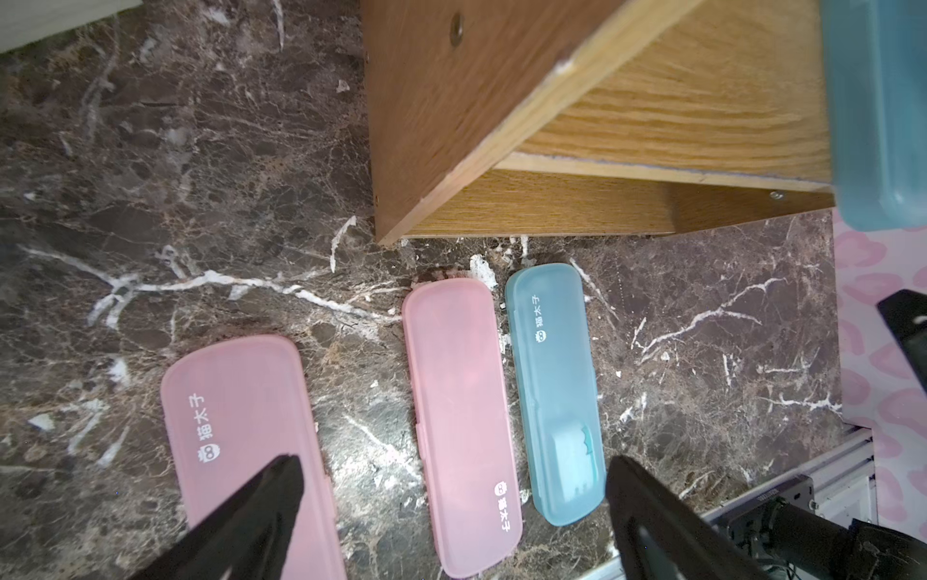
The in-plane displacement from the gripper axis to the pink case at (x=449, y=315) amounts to 0.1in to the left and 1.7in down.
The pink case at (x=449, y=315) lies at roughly 10.0in from the camera.
